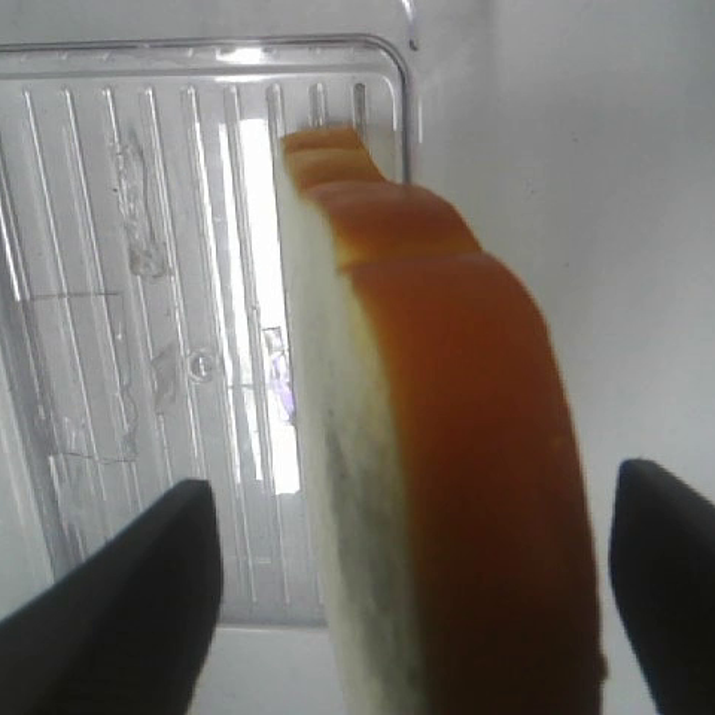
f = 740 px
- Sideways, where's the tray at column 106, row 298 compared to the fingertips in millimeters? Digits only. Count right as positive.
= -83
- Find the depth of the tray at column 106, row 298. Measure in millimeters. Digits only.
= 215
